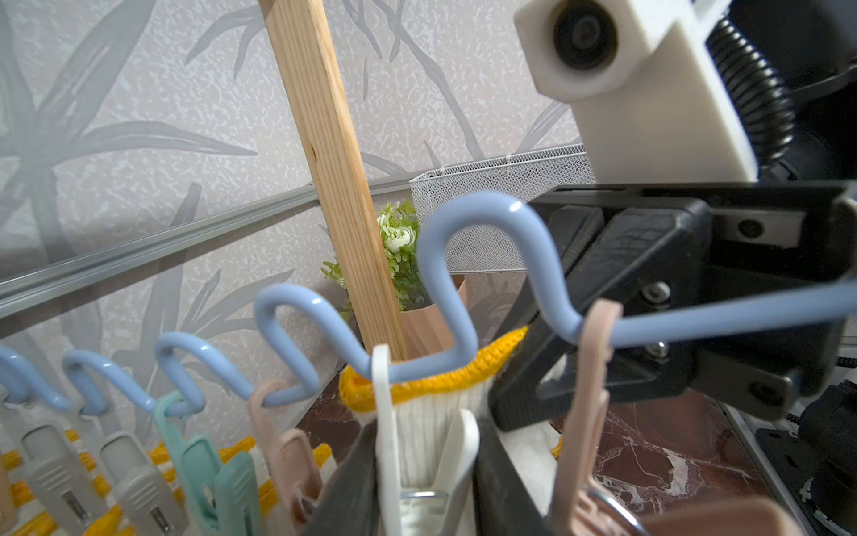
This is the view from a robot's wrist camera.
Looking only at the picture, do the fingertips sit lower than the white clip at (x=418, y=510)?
no

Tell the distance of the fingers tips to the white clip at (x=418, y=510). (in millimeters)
18

